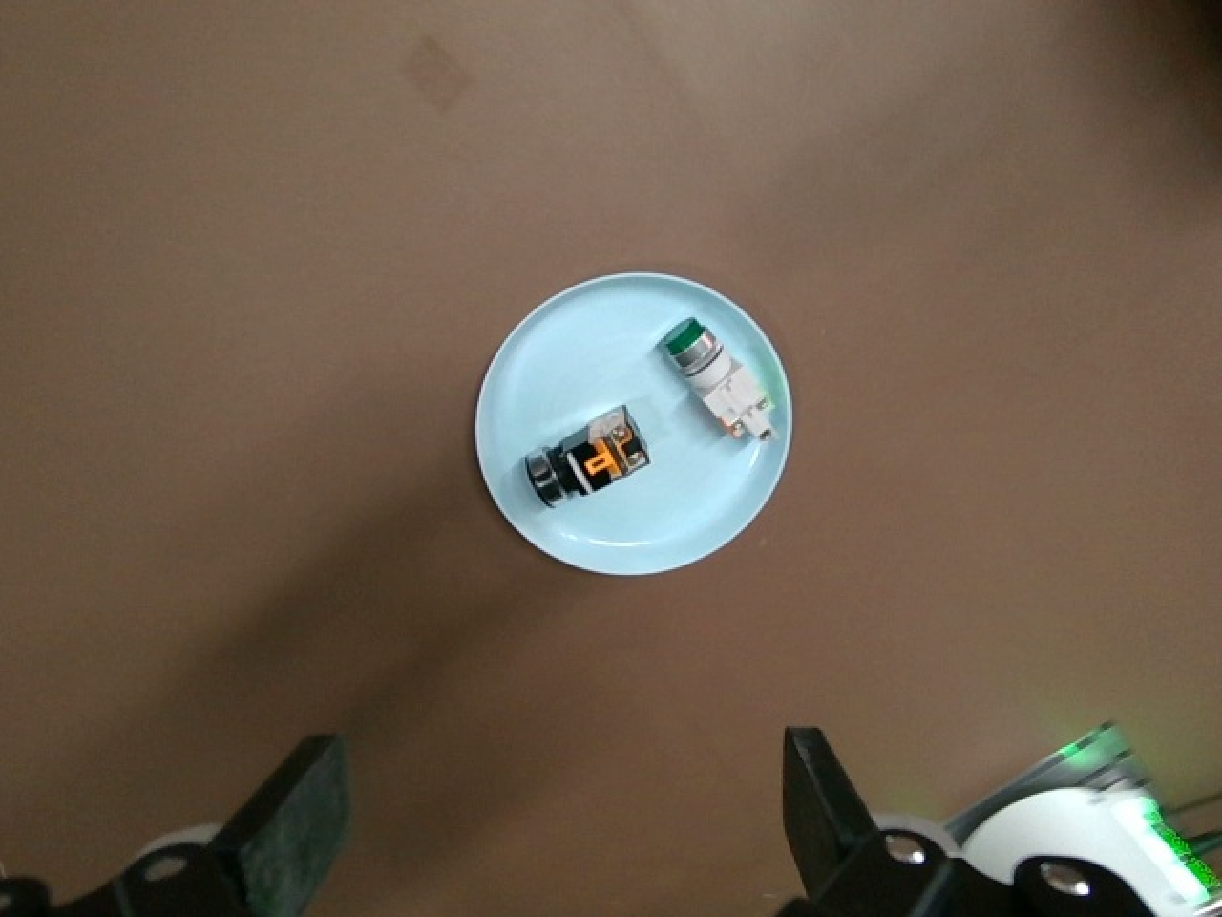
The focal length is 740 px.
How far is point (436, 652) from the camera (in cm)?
48.9
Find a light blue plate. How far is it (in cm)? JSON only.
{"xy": [583, 358], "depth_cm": 42.7}
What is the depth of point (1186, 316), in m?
0.455
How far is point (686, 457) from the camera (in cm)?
45.4
